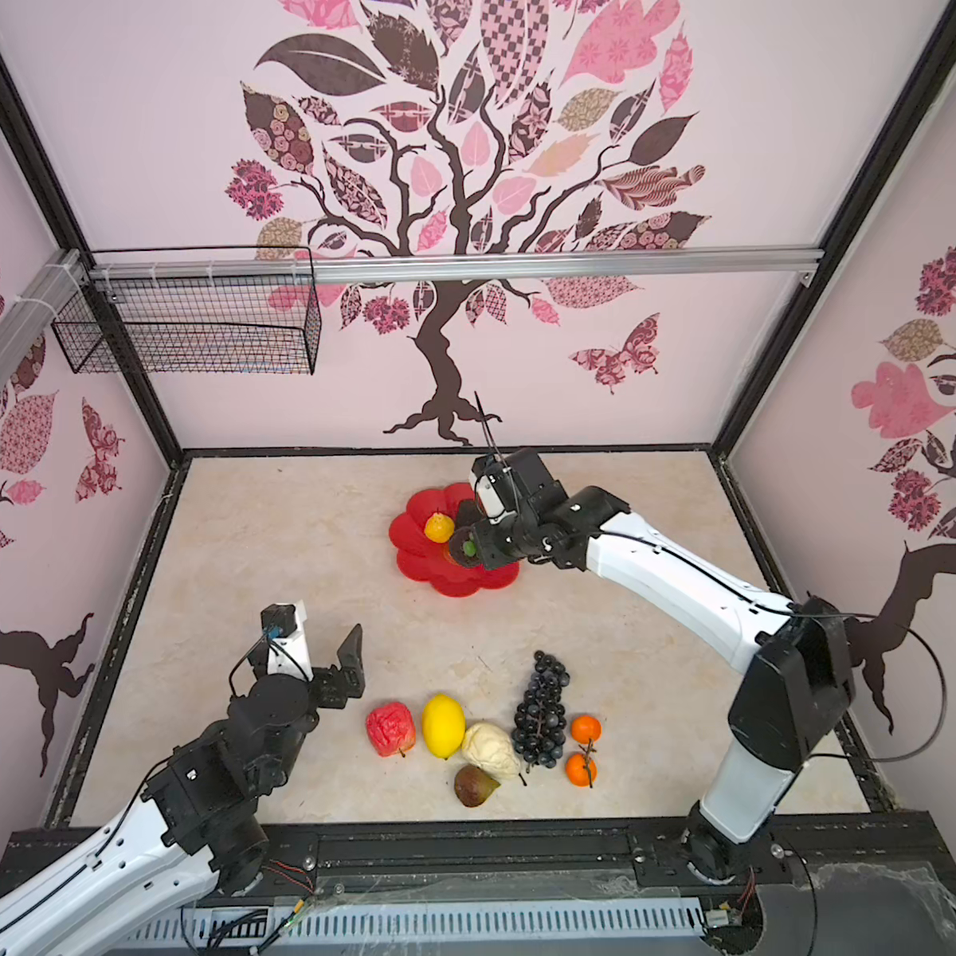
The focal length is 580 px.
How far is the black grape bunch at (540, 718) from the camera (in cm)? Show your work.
Endpoints: (537, 763), (542, 673)
True size ~ 12.6 cm
Size in pixels = sqrt((542 - 537)**2 + (763 - 673)**2) = 90 px
Distance = focal length * true size / size in pixels = 580 * 12.6 / 90 = 81.2 cm
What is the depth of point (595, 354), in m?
1.13
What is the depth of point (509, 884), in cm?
74.3
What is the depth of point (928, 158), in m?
0.80
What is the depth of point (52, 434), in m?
0.87
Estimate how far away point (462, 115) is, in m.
0.80
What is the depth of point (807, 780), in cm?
82.6
